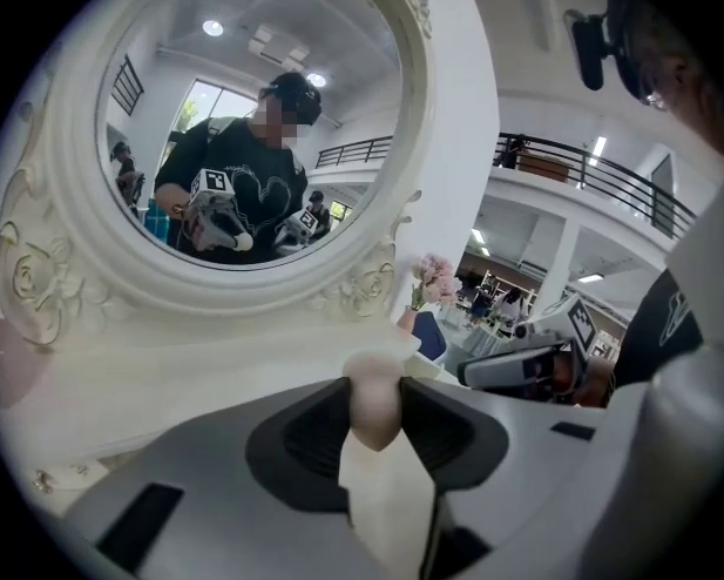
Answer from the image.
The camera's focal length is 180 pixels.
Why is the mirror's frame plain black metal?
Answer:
The mirror's frame is actually cream-white with carved floral decoration.
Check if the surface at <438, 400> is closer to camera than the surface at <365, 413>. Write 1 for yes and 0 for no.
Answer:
1
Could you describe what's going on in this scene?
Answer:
A gripper holds a pale egg-shaped object in front of an ornate white vanity mirror. The mirror reflects a person in a dark cap and black T-shirt holding a pair of hand-held grippers. Behind is a bright, two-level room with a railed balcony and other people in the distance.
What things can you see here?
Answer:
Ornate mirror, pink flowers, grippers, egg-shaped object, railing, people
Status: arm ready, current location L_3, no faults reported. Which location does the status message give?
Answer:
L_3
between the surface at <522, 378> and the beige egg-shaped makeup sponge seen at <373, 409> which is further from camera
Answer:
That's the surface at <522, 378>.
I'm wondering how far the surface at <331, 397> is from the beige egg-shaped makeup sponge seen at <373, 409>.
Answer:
That's roughly 1.1 inches.
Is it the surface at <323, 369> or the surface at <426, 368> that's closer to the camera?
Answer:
Going with the surface at <323, 369>.
